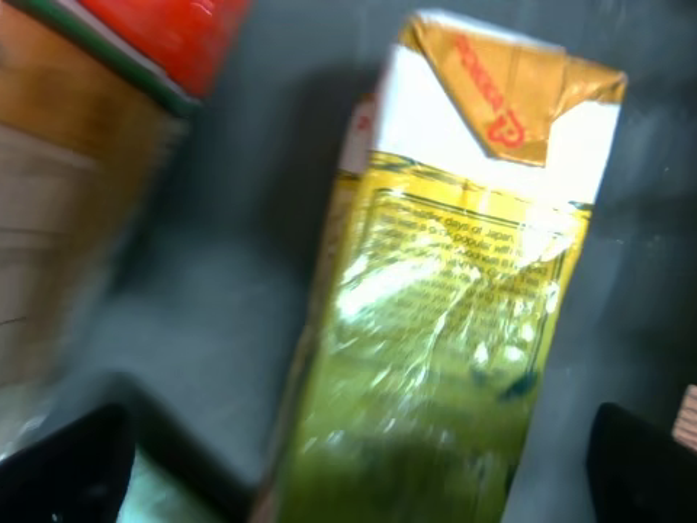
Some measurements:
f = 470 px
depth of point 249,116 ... 12.3 cm
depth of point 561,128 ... 7.3 cm
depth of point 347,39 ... 12.1 cm
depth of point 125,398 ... 13.4 cm
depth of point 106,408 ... 8.7 cm
